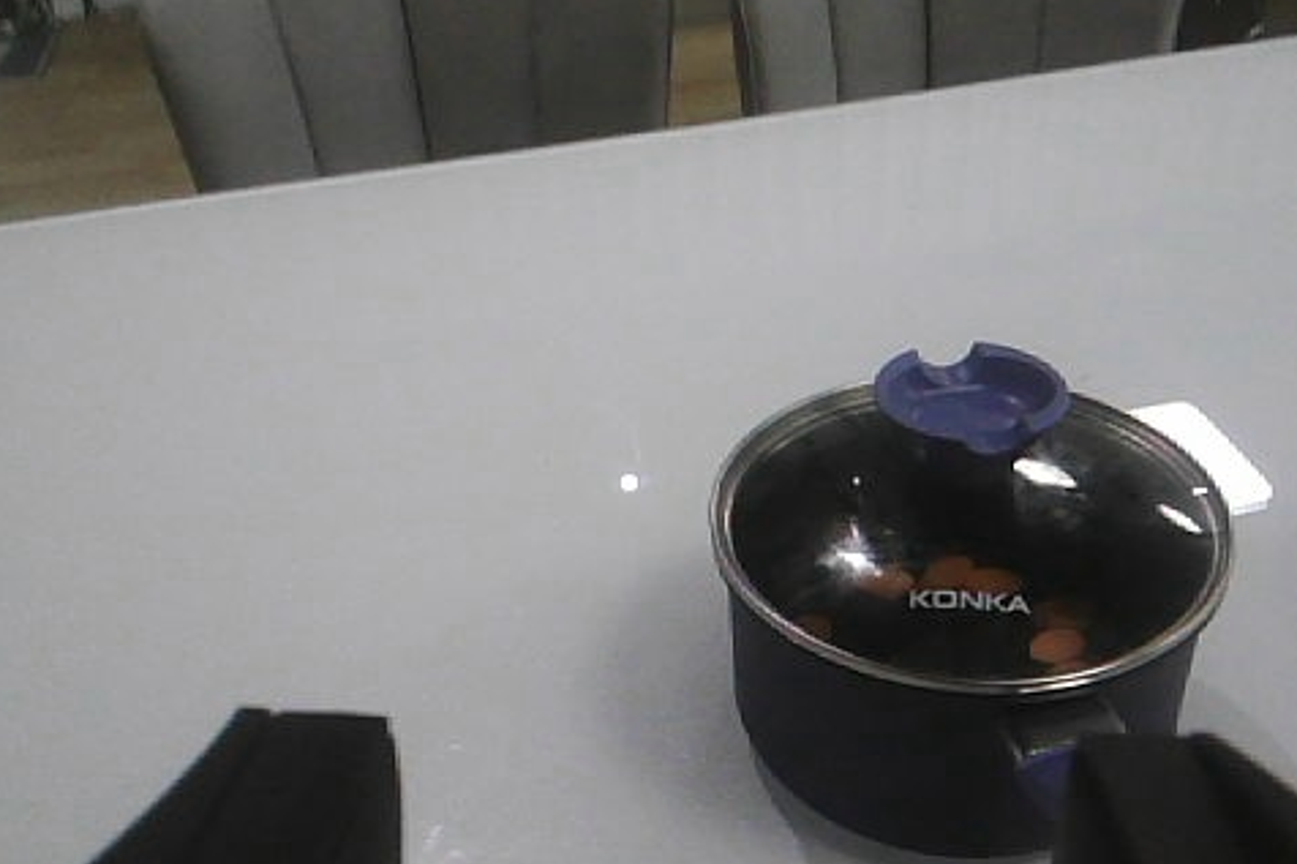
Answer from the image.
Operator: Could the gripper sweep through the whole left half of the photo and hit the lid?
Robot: No
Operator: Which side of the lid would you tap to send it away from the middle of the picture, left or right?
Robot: Left
